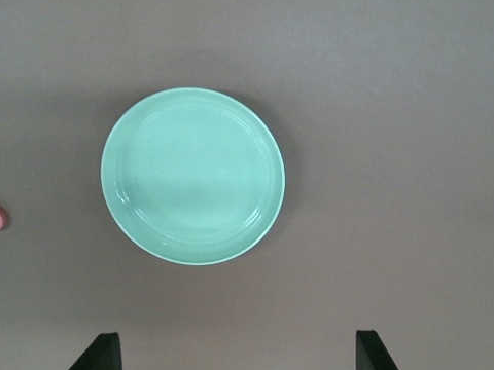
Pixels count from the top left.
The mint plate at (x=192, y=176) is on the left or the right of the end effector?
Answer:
left
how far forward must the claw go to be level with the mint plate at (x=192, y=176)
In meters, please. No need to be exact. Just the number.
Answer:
0.29
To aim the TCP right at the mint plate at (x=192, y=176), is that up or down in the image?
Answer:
up
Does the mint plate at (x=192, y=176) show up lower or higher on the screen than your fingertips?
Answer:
higher
